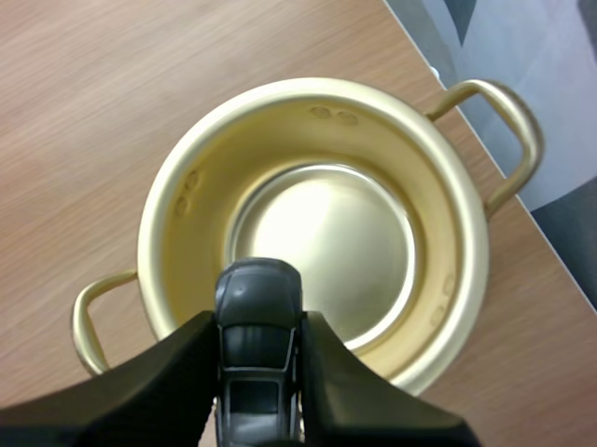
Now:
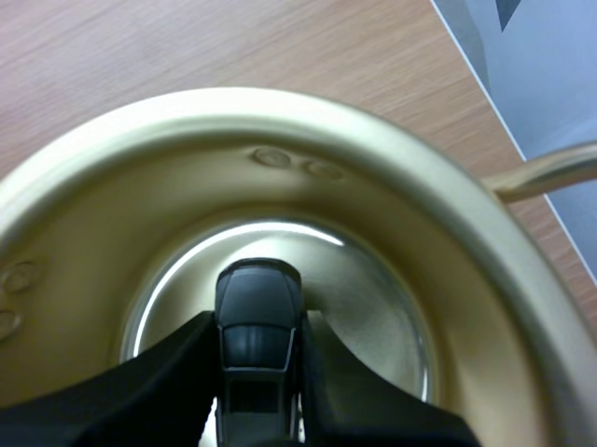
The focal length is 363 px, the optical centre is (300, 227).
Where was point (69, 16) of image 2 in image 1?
[181, 54]
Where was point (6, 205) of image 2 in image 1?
[192, 141]
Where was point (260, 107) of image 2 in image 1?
[315, 87]
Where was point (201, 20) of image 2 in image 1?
[264, 51]
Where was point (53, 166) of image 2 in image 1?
[214, 121]
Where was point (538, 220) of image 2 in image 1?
[475, 155]
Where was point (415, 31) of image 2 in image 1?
[394, 50]
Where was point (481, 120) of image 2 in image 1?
[437, 99]
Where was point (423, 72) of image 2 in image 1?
[400, 73]
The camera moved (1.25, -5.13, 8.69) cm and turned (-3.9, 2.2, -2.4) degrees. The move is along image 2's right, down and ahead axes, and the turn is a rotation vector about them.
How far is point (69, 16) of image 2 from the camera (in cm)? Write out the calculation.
Match in image 1: (181, 54)
Lens distortion: small
Corrected for the turn = (181, 54) rotated by (3.9, -2.2, 2.4) degrees = (169, 15)
Shift in x = 169 − 69 = 100 px
Pixels from centre = 169 − 300 = -131 px
Depth = (focal length × move right − pixels from centre × move ahead) ÷ shift = (363 × 1.25 − (-131) × 8.69) ÷ 100 = (453.75 − (-1138.39)) ÷ 100 = 1592.14 ÷ 100 = 15.9 cm
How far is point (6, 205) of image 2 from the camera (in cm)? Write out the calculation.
Match in image 1: (192, 141)
Lens distortion: small
Corrected for the turn = (192, 141) rotated by (3.9, -2.2, 2.4) degrees = (179, 108)
Shift in x = 179 − 6 = 173 px
Pixels from centre = 179 − 300 = -121 px
Depth = (focal length × move right − pixels from centre × move ahead) ÷ shift = (363 × 1.25 − (-121) × 8.69) ÷ 173 = (453.75 − (-1051.49)) ÷ 173 = 1505.24 ÷ 173 = 8.7 cm
